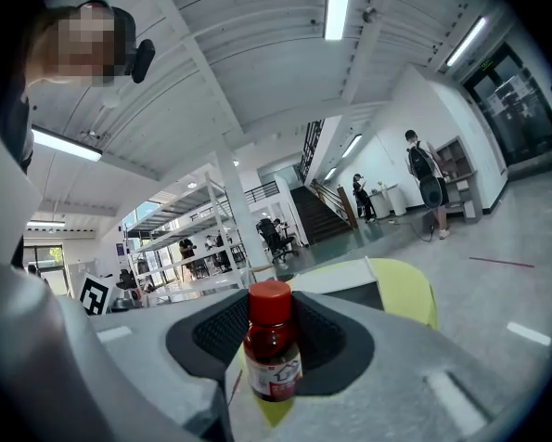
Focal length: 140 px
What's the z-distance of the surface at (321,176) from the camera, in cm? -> It's roughly 528.6 centimetres from the lens.
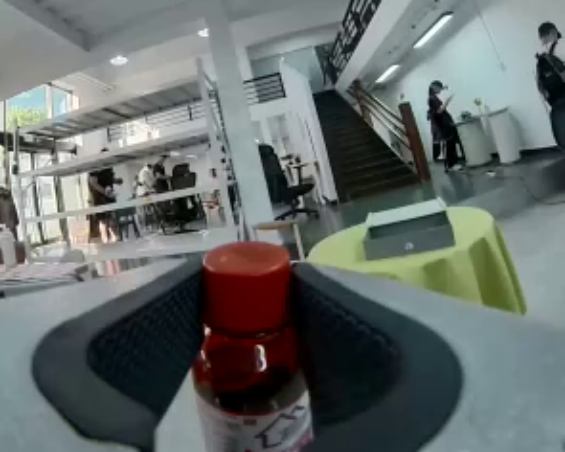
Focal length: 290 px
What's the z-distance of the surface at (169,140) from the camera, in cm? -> It's roughly 202.3 centimetres from the lens.
